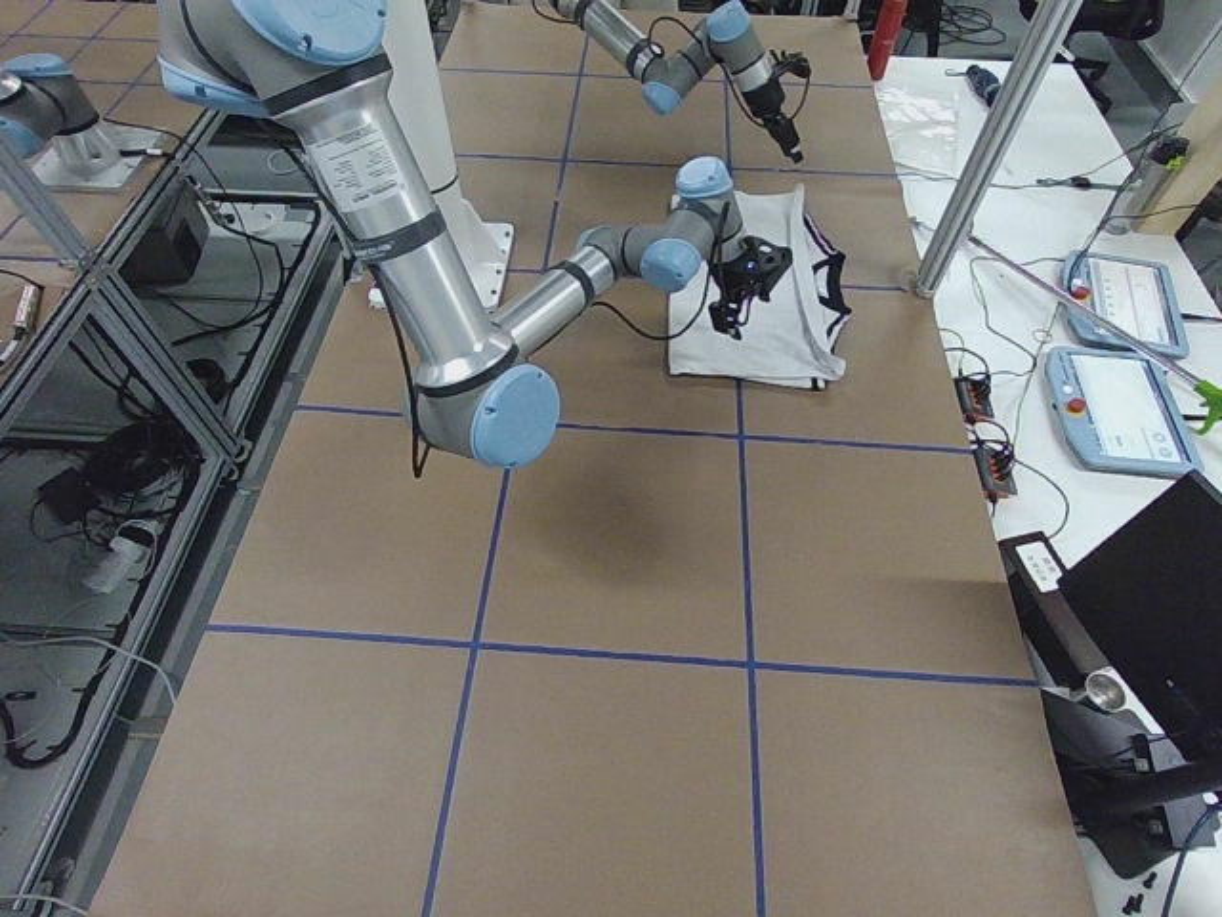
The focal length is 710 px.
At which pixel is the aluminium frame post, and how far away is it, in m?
(1014, 115), 1.116 m
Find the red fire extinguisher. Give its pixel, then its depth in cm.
(886, 27), 202.3 cm
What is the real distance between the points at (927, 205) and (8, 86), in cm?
207.3
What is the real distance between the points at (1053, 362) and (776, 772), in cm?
105.2
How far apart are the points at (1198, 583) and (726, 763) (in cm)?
59.3
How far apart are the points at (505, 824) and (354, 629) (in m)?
0.351
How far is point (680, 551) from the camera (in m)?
1.109
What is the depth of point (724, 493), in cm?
116.8
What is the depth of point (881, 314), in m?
1.416
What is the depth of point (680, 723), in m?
0.960
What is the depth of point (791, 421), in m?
1.259
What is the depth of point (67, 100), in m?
1.590
